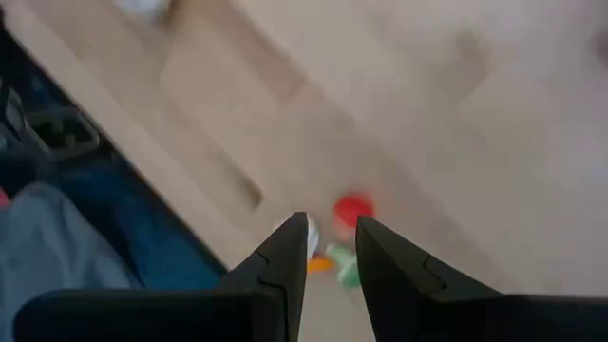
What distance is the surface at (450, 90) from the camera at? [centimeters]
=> approximately 16.7 centimeters
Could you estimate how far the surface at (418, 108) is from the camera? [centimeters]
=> approximately 17.7 centimeters
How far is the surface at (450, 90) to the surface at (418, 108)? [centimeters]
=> approximately 1.9 centimeters
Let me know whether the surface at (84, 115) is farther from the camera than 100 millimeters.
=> yes
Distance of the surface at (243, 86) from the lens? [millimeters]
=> approximately 220 millimeters
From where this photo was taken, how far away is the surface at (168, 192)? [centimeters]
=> approximately 28.7 centimeters
